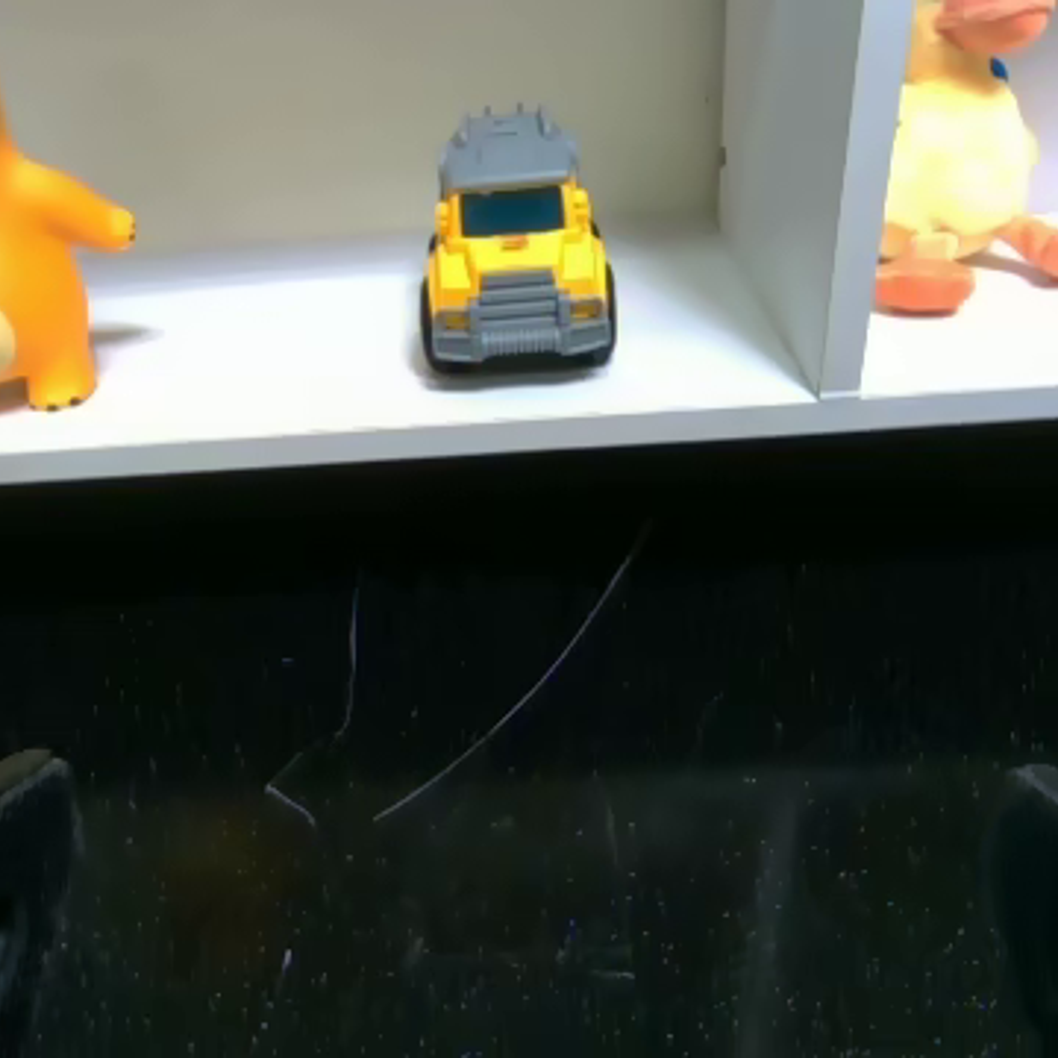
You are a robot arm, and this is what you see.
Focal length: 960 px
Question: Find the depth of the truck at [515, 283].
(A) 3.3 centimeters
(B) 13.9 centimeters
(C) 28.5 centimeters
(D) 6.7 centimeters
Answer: C

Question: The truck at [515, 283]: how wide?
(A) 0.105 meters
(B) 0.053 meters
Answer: B

